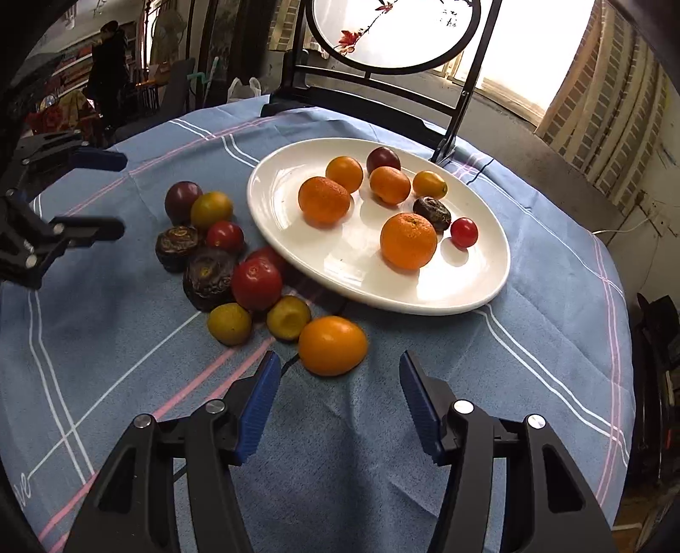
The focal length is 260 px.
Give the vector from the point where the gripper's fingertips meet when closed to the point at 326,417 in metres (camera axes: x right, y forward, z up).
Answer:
(-0.010, 0.007, -0.036)

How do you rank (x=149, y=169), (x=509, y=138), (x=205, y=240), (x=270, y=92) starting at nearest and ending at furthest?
(x=205, y=240) < (x=149, y=169) < (x=509, y=138) < (x=270, y=92)

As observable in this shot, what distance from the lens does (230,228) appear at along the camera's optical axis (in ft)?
0.597

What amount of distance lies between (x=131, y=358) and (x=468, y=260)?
292 mm

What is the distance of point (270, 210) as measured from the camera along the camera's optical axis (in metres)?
0.213

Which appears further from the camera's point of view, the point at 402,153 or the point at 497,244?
the point at 402,153

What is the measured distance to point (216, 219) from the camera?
0.189 meters

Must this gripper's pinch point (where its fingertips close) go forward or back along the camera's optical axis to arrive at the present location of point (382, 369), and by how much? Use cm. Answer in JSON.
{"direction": "forward", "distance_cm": 3.0}

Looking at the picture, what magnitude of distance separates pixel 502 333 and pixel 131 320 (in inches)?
11.70

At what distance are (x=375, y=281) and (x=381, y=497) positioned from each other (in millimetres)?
148

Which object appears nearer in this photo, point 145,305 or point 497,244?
point 145,305

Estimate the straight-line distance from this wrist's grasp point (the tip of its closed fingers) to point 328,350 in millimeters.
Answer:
11

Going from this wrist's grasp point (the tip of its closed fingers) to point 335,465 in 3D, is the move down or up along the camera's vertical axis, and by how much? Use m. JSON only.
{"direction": "down", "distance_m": 0.059}

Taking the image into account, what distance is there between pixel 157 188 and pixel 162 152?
12.4 centimetres

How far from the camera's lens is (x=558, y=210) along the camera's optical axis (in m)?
0.419

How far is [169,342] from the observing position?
0.143 metres

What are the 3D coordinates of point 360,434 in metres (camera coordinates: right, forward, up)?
(0.010, 0.126, -0.078)

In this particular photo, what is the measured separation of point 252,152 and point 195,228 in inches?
7.14

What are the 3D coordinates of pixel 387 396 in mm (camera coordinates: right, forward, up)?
(28, 150, -65)

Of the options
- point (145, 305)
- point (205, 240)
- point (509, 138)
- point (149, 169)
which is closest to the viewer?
point (145, 305)

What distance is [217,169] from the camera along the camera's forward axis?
26.9 cm

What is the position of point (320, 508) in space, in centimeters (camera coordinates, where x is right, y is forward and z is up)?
(-1.1, 10.3, -11.5)

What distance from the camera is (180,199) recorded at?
0.190 metres

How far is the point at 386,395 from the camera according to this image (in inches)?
5.92

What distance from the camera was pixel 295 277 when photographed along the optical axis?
0.191 m

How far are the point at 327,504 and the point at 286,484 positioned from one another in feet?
0.082

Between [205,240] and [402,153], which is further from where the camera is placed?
[402,153]
